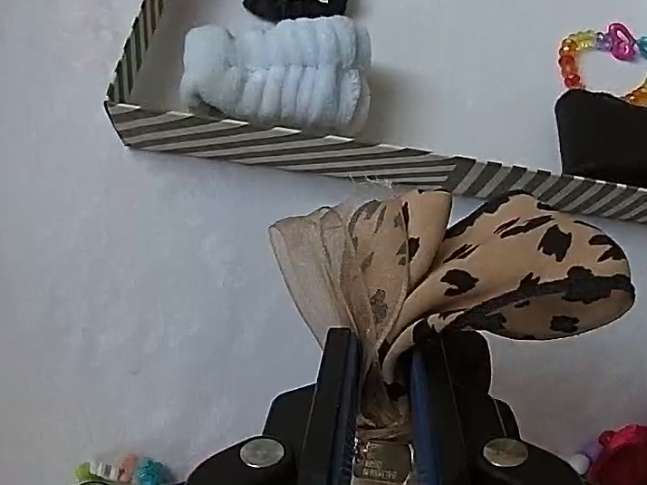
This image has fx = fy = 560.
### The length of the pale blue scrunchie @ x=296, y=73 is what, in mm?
77

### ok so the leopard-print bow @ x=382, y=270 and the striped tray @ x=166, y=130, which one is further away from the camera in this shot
striped tray

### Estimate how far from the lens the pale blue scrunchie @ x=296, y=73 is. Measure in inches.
8.8

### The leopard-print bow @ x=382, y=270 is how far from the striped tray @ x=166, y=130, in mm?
142

